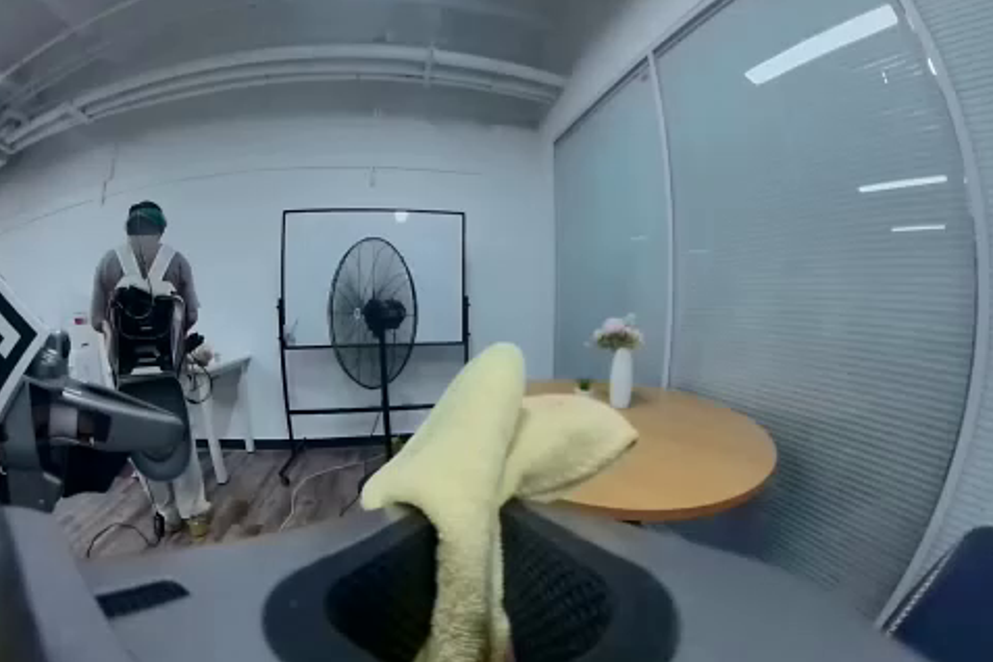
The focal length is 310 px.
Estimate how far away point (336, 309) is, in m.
1.553
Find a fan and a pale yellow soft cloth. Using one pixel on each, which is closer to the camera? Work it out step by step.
Fan: pixel (371, 294), depth ≈ 159.4 cm
Pale yellow soft cloth: pixel (488, 446), depth ≈ 10.4 cm
Compare the depths: 10.4 < 159.4
Closer: pale yellow soft cloth
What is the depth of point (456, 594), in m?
0.095
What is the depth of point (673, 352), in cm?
127.0
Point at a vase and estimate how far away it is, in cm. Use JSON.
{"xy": [621, 365], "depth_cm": 98.7}
